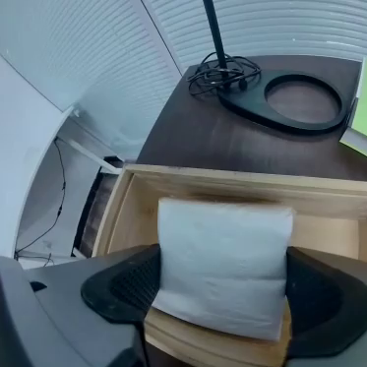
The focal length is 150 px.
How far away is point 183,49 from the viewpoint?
0.394 metres

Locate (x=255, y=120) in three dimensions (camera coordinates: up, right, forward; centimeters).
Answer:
(8.8, 9.7, 17.8)

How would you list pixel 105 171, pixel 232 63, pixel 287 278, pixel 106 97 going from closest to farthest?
1. pixel 287 278
2. pixel 232 63
3. pixel 106 97
4. pixel 105 171

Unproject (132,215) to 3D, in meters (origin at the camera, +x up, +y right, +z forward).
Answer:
(-0.032, -0.050, 0.147)

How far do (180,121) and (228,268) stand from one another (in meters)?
0.241

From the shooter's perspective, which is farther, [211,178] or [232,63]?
[232,63]

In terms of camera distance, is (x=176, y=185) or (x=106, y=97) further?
(x=106, y=97)

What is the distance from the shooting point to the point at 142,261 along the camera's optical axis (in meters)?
0.074

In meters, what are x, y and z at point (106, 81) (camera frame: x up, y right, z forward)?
(0.479, -0.397, 0.624)

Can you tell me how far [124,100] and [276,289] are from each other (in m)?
0.909

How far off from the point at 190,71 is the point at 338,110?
1.114 ft

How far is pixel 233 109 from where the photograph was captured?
0.202 meters

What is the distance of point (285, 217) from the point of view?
6.3 centimetres

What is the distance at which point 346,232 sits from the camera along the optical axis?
3.39 inches

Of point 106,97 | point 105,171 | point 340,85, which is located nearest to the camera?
point 340,85

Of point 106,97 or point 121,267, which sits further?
point 106,97

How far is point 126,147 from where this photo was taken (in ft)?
4.261

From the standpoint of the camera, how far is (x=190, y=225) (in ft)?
0.274

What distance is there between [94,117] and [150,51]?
746 millimetres

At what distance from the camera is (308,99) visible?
150 mm

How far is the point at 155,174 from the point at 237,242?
8.3 centimetres

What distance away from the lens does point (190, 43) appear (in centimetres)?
36.6

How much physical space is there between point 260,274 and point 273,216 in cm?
3.3
